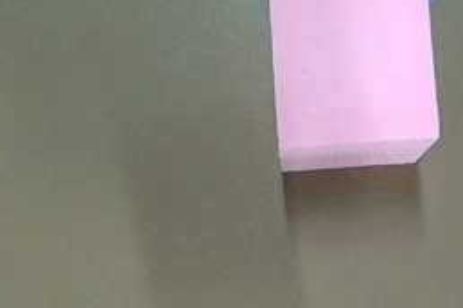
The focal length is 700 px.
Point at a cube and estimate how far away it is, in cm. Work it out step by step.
Pixel: (354, 77)
Opposite edges: (275, 79), (433, 69)
Apparent size = √((433 - 275)² + (79 - 69)²) = 158 px
Actual size ≈ 5.8 cm
Distance = focal length × actual size / apparent size = 700 × 5.8 / 158 = 25.7 cm
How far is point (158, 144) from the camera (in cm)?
31.9
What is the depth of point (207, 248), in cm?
31.5
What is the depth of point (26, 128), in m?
0.322
